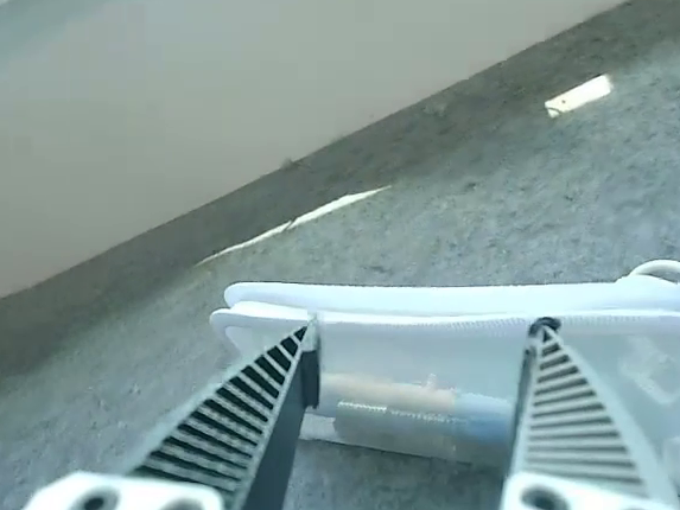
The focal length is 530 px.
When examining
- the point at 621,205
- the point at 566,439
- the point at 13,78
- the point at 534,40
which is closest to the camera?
the point at 566,439

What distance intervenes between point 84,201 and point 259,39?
0.767ft

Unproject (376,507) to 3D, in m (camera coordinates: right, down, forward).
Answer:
(0.019, 0.133, 0.287)

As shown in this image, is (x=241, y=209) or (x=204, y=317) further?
(x=241, y=209)

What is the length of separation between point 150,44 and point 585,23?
1.368 feet

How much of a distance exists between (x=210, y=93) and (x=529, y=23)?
0.313 m

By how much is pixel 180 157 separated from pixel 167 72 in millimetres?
84

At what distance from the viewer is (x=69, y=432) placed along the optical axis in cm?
40.8

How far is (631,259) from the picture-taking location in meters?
0.331

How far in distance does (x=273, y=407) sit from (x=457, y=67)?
494 mm

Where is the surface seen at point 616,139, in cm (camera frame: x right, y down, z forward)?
(21.0, -8.8, 41.0)

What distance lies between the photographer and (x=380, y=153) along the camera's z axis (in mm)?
513

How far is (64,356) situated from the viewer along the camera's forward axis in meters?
0.473

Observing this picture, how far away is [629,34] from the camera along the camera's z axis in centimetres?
49.9

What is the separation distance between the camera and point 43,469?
0.392 metres

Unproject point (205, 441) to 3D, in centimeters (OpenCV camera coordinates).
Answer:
(-2.3, 3.2, 9.4)

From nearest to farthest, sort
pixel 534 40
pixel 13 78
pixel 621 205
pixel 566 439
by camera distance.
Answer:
pixel 566 439, pixel 621 205, pixel 13 78, pixel 534 40

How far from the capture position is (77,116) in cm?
47.3

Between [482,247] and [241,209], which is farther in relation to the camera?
[241,209]

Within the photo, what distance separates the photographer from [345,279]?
0.412 meters

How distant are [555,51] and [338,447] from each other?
0.427m

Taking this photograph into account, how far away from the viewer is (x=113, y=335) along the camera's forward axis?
0.470 m

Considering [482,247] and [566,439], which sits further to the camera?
[482,247]
